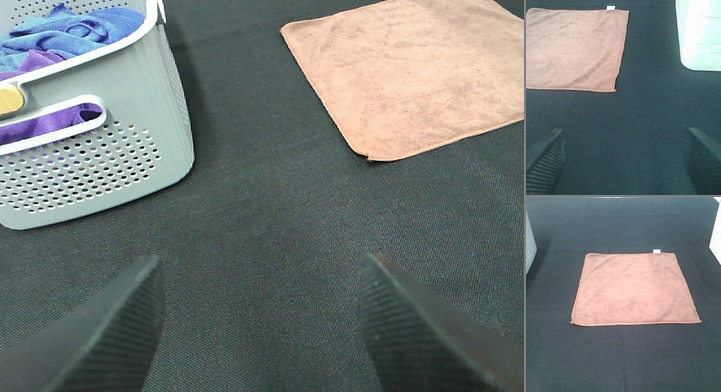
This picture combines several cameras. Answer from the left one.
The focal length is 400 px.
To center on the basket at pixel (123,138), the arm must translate left.
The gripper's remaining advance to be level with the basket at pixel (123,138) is 0.27 m.
